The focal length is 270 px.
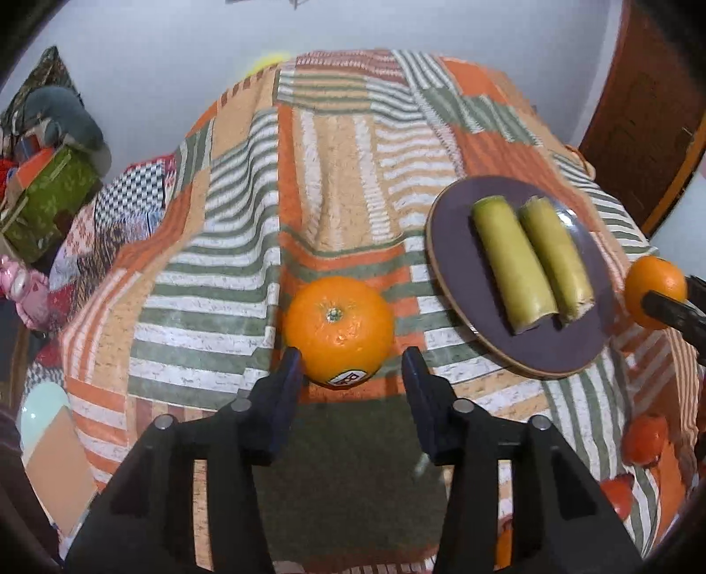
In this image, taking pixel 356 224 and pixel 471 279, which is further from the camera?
pixel 356 224

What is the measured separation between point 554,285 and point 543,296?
0.03 m

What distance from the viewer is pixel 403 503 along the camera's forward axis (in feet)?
0.36

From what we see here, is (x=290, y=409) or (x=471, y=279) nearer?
(x=290, y=409)

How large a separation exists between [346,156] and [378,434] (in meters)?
0.26

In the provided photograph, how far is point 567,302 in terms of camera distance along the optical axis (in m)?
0.15

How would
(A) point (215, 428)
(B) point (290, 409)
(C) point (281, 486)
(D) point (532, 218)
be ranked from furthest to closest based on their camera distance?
(D) point (532, 218), (C) point (281, 486), (B) point (290, 409), (A) point (215, 428)

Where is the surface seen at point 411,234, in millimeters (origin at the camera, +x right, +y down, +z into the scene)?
(45, -39, 205)

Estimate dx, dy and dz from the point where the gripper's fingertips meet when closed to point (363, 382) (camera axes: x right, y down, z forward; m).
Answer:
(0.006, 0.024, 0.025)

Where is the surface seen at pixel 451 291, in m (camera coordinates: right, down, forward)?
(0.064, 0.004, 0.169)

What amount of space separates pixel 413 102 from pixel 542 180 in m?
0.21

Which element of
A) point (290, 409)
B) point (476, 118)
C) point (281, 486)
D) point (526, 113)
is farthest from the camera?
point (526, 113)

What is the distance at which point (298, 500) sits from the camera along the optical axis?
112 mm

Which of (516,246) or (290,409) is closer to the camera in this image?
(290,409)

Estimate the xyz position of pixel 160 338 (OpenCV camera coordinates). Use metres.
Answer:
(-0.128, 0.036, 0.144)

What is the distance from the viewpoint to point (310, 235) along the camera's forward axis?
20.0 cm

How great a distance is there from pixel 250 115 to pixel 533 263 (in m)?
0.34

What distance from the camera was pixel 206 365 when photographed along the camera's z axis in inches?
5.79

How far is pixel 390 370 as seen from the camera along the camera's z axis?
0.16 m

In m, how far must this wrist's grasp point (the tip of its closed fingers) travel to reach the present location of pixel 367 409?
0.04

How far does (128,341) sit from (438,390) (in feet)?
0.62

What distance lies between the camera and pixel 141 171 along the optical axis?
449 millimetres

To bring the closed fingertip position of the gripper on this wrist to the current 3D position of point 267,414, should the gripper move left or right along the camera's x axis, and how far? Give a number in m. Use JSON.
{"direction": "left", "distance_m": 0.027}

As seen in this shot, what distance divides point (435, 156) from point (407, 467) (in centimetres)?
28.5

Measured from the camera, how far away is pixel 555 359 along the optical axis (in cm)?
14.8

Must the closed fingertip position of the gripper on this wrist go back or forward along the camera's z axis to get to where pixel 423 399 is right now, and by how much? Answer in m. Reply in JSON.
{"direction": "back", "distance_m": 0.047}

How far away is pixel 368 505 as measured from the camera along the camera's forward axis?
111 mm
